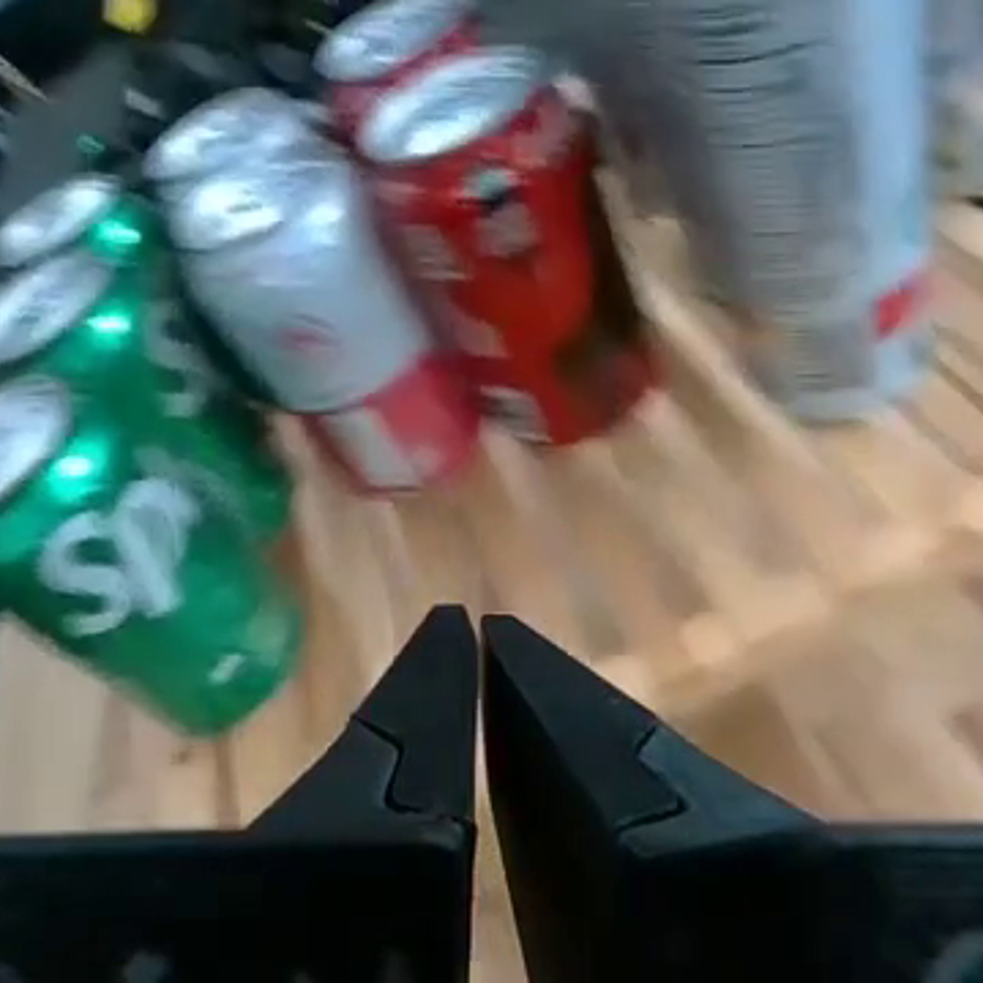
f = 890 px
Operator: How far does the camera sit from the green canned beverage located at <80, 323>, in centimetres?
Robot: 27.5 cm from the camera.
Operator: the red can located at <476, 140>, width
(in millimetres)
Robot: Just about 56 mm.
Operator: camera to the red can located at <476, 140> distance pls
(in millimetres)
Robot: Around 236 mm.
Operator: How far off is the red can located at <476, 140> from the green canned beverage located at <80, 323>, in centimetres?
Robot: About 13.3 cm, straight-line.
